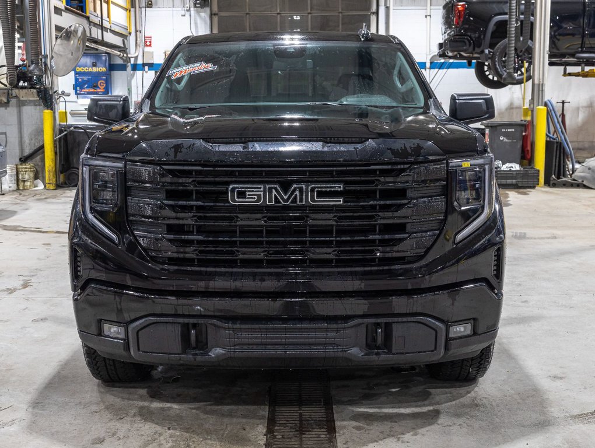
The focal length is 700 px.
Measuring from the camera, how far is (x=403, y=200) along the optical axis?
8.07ft

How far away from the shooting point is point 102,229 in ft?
8.27

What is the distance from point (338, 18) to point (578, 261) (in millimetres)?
13954

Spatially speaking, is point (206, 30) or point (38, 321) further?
point (206, 30)

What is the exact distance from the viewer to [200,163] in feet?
7.98

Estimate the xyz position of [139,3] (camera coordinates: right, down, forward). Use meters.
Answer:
(-4.08, -5.69, 18.03)

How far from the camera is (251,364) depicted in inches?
97.3

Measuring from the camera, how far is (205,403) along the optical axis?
2.84m

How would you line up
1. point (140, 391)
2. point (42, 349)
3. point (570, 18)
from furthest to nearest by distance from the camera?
point (570, 18), point (42, 349), point (140, 391)

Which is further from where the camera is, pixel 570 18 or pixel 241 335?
pixel 570 18

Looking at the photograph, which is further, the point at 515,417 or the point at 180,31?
the point at 180,31

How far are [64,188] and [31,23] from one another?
2.55 meters

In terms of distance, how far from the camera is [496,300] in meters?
2.57

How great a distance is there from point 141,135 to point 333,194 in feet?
2.47

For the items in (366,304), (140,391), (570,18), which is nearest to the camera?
(366,304)

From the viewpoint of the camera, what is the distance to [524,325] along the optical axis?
13.0ft

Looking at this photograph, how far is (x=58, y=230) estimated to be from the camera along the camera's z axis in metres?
7.28

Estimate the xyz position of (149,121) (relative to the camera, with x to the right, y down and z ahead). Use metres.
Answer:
(-0.62, -0.43, 2.93)

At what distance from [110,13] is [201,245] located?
14.7 meters

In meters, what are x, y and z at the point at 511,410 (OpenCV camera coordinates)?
(0.85, 0.74, 2.79)

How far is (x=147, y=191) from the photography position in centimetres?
248

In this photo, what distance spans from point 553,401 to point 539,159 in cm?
896

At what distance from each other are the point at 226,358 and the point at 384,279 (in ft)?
2.01
